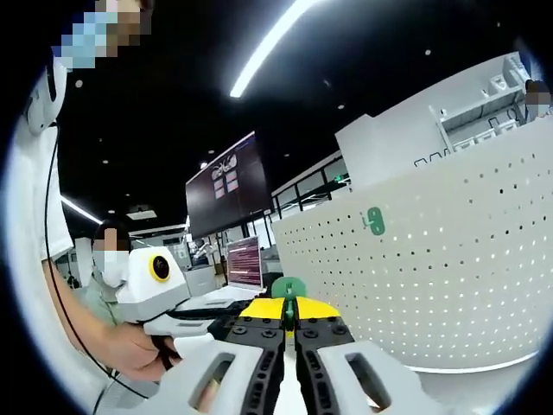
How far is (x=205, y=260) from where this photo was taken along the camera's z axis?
4500 millimetres

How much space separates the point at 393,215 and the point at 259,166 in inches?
21.31

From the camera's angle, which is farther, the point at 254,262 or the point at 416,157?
the point at 416,157

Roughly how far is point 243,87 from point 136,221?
5.21 meters

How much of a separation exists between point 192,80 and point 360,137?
2.56 meters

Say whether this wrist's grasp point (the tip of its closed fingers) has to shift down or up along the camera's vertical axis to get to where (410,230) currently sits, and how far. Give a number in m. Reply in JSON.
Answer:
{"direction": "up", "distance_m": 0.031}

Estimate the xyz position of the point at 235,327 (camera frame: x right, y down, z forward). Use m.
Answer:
(-0.022, 0.049, 0.065)

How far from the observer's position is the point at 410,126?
6.548ft

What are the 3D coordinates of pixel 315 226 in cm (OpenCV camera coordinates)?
(6.1, 2.9, 37.8)

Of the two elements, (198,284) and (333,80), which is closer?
(333,80)

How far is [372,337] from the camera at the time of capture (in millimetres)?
274

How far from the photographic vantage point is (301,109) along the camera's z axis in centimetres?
235.5

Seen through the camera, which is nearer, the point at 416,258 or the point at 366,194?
the point at 416,258

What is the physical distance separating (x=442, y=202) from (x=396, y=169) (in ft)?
8.63

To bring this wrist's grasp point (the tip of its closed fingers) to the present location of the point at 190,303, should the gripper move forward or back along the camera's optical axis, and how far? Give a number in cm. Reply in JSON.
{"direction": "forward", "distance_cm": 2.7}

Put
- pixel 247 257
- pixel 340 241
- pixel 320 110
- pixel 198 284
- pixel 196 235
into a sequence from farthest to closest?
pixel 198 284
pixel 320 110
pixel 196 235
pixel 247 257
pixel 340 241

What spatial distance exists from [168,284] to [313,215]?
0.985ft

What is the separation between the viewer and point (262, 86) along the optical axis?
1808 millimetres

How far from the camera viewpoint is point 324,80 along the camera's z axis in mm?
1847

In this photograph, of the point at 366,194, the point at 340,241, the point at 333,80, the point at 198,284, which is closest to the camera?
the point at 366,194

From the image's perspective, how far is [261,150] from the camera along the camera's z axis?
692 mm

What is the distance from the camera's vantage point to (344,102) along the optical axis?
225.2 centimetres

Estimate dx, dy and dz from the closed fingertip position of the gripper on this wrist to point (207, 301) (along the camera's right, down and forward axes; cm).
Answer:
(-9.4, 3.7, 3.5)

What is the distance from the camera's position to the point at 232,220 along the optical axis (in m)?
0.76

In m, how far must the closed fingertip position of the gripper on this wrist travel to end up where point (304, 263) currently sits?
0.31

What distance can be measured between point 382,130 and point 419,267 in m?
2.88

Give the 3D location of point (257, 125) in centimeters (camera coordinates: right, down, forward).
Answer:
(-44.9, -132.2, 252.4)
